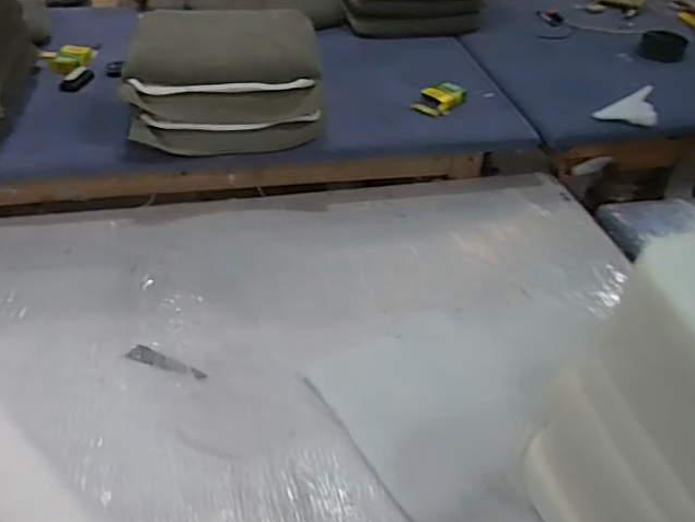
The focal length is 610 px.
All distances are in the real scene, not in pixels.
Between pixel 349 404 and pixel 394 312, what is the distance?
0.258 meters

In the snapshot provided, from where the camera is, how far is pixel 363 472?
976mm

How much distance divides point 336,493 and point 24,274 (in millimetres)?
795

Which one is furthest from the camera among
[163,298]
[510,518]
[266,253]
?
[266,253]

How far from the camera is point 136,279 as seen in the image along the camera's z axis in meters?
1.242

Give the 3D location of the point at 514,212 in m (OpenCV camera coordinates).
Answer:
(0.398, -0.115, 1.480)

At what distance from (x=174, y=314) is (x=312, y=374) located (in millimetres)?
294

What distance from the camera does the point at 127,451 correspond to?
97.0 centimetres

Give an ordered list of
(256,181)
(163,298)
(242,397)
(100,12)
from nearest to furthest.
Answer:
1. (242,397)
2. (163,298)
3. (256,181)
4. (100,12)

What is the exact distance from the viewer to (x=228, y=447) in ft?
3.254

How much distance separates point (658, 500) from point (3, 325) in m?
1.104

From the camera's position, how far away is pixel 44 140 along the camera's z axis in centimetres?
134.3

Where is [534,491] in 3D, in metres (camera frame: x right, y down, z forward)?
(0.276, 0.342, 0.927)

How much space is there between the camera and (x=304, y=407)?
105.9 cm

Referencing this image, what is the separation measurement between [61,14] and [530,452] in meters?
1.666

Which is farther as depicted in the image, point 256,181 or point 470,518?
point 256,181

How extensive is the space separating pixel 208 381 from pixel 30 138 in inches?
28.69

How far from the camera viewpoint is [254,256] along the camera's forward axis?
4.349ft

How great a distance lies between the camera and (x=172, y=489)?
93.2 centimetres

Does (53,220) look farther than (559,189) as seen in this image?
No

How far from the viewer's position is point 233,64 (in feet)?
4.279

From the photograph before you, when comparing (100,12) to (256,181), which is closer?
(256,181)

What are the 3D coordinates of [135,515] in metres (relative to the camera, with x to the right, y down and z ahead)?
(-0.314, 0.376, 0.898)
